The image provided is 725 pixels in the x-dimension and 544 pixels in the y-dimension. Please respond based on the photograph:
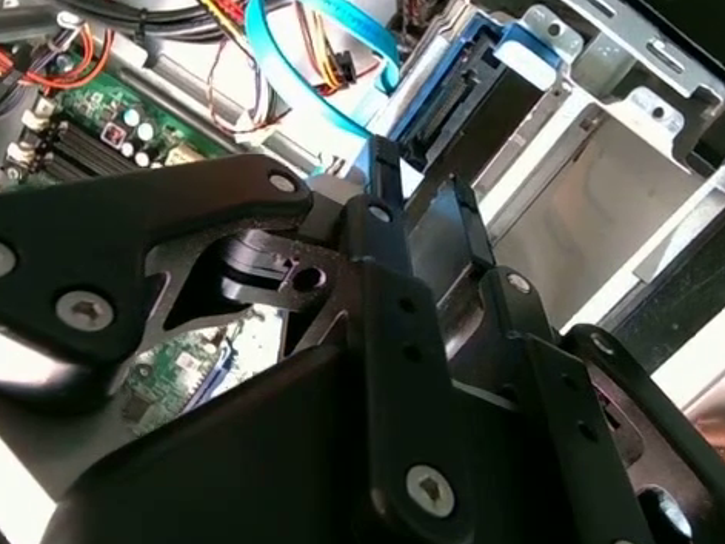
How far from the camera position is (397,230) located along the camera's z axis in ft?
0.381

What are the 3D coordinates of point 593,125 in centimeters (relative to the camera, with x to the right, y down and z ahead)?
(11.8, -7.5, 30.4)

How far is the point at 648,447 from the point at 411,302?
0.049 meters

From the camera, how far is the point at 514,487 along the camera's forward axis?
80mm

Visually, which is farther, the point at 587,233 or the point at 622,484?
the point at 587,233

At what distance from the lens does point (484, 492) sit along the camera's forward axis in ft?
0.254

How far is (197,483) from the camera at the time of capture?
65 mm

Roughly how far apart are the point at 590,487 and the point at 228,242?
67mm

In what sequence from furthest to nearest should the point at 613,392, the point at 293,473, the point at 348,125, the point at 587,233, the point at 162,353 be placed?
the point at 162,353 → the point at 587,233 → the point at 348,125 → the point at 613,392 → the point at 293,473

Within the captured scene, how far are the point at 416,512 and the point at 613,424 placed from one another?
61 millimetres

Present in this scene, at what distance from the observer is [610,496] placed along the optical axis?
7.8 centimetres

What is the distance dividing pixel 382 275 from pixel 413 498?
0.040 metres

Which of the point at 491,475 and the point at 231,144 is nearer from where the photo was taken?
the point at 491,475

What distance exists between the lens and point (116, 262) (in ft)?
0.258

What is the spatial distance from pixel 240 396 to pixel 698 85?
0.437 feet

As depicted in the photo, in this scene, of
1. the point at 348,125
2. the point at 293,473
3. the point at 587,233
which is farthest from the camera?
the point at 587,233

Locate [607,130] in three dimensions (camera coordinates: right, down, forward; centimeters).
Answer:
(11.6, -6.7, 28.1)

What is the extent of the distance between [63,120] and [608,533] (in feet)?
1.060

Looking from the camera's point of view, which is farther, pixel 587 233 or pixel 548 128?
pixel 587 233

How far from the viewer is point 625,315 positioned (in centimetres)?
16.9

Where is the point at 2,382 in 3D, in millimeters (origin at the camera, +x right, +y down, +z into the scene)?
(-40, 12, 68)

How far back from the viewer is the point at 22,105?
31.9 cm

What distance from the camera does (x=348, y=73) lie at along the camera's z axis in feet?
0.886
